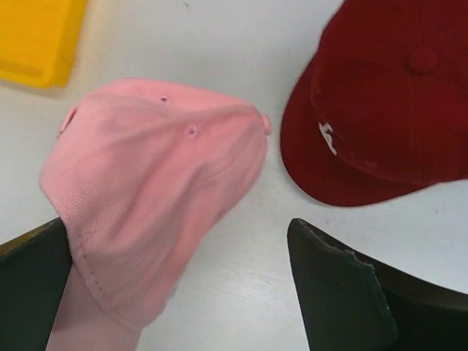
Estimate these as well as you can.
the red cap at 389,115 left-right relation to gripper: Right.
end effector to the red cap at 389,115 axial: 105 mm.
